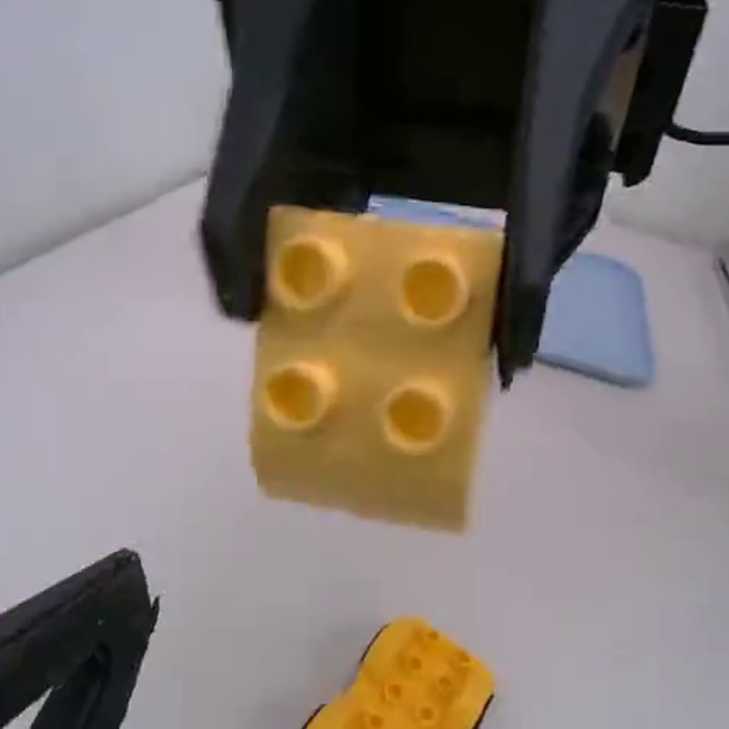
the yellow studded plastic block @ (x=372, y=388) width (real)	3.0 centimetres
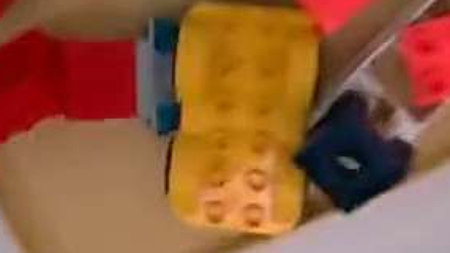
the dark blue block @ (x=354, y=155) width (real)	3.6 centimetres
